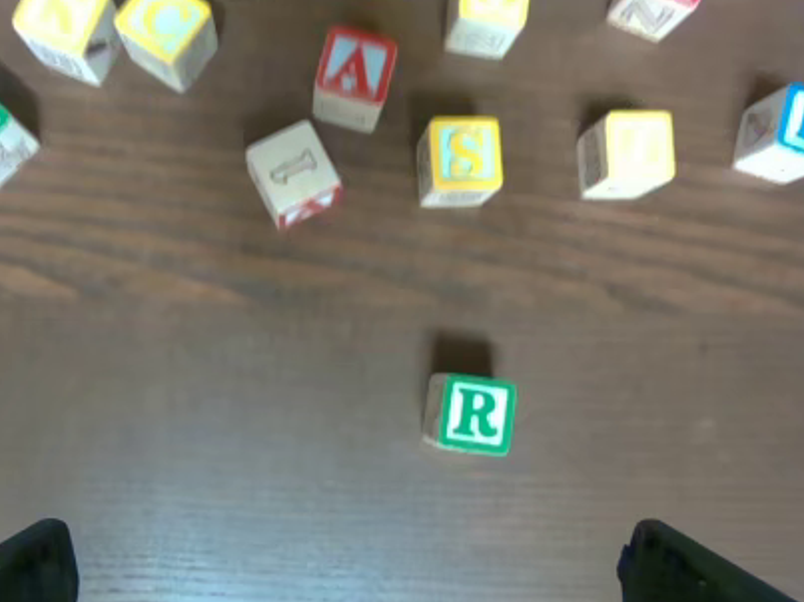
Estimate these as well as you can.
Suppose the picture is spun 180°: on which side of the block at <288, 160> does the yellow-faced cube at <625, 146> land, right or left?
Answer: left
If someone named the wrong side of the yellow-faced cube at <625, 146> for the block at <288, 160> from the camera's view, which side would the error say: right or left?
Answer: right
